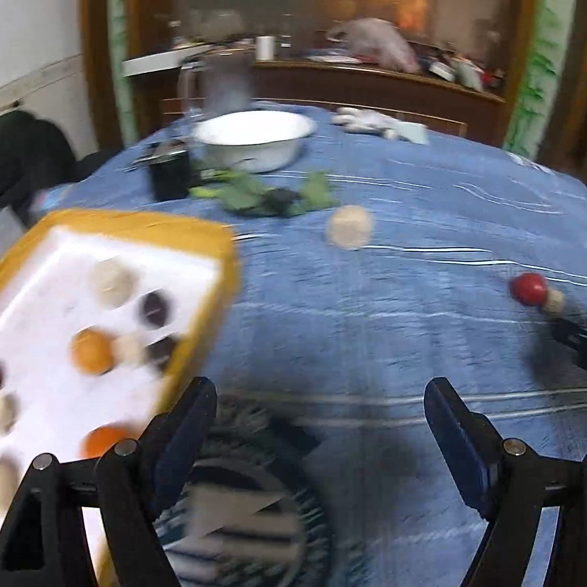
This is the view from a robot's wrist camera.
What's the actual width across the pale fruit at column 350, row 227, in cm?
3.6
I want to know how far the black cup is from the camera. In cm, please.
28.8
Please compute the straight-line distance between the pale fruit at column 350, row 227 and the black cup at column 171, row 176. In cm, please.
19.0
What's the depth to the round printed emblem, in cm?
12.9
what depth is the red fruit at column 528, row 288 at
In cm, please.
23.4
